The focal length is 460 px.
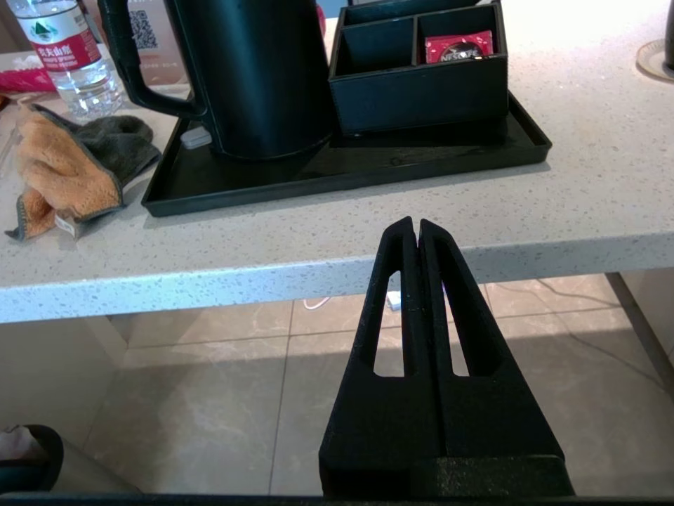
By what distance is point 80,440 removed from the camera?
1.272 meters

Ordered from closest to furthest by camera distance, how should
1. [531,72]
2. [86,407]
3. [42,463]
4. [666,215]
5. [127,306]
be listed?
[666,215] → [127,306] → [531,72] → [42,463] → [86,407]

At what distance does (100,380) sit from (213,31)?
1258 mm

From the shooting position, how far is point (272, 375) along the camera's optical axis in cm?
132.2

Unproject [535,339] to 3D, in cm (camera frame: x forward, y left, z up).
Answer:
(121.9, -55.4, -24.0)

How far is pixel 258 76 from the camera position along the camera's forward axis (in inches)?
16.38

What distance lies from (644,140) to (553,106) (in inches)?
4.01

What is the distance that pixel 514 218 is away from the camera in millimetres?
356

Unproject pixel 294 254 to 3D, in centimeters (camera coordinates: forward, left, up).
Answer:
(36.6, 3.2, -0.1)

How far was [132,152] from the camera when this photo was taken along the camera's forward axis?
0.485 meters

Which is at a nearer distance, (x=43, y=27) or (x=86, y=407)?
(x=43, y=27)

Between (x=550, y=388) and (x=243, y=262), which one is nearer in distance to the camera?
(x=243, y=262)

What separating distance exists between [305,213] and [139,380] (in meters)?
1.213

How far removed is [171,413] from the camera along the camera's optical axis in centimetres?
130.3

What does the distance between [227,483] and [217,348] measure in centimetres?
40.6

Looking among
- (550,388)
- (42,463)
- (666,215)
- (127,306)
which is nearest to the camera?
(666,215)

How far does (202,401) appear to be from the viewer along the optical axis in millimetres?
1308

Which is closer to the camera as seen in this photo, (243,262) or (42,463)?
(243,262)

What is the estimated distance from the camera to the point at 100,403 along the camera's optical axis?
1350 mm

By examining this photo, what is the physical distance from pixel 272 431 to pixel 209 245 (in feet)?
3.120

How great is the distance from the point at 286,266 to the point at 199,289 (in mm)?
78

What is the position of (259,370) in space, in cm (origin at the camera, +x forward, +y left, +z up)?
(134.1, 22.1, -34.0)

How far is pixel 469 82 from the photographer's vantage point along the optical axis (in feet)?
1.383
